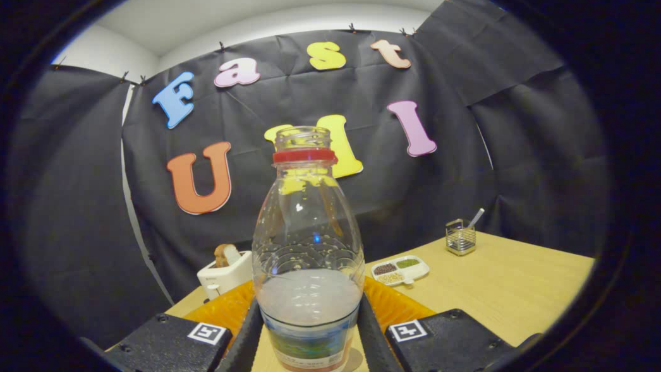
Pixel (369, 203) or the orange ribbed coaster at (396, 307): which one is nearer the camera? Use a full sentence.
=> Out of pixel (369, 203) and the orange ribbed coaster at (396, 307), closest to the camera is the orange ribbed coaster at (396, 307).
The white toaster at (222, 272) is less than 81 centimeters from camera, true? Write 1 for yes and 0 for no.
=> 1
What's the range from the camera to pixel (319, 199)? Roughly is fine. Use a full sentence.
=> Measured from the camera, pixel (319, 199) is 9 centimeters away.
